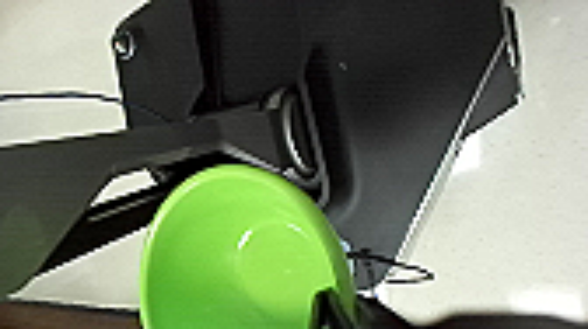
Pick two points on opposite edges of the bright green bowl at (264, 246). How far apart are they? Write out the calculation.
Real span ≈ 10.1 cm
Edges: (145, 246), (341, 246)
Span in pixels = 341 - 145 = 196 px
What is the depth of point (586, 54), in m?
0.53
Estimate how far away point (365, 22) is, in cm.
39.4
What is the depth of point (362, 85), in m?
0.40
